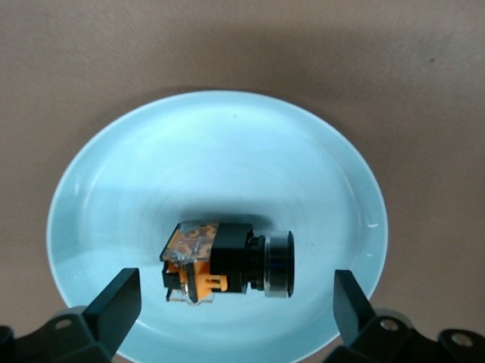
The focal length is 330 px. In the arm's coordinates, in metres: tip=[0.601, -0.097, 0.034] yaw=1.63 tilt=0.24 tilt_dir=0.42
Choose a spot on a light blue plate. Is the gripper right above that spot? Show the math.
Light blue plate: pixel (210, 155)
Spot straight below the gripper: (237, 287)
Error right in the picture ≈ -0.011 m
Error up in the picture ≈ 0.060 m
Picture right, in the arm's axes = (cos(yaw), sin(yaw)) = (cos(1.63), sin(1.63)) = (-0.059, 0.998)
Picture up, in the arm's axes = (-sin(yaw), cos(yaw)) = (-0.998, -0.059)
Move = error right × picture right + error up × picture up = -0.011 × (-0.059, 0.998) + 0.060 × (-0.998, -0.059) = (-0.059, -0.015) m
Goal = tip + move = (0.601, -0.097) + (-0.059, -0.015) = (0.542, -0.112) m
Distance to move = √((-0.059)² + (-0.015)²) = 0.061 m
Lined up (within 0.02 m)? 0.061 ≥ 0.02, so no
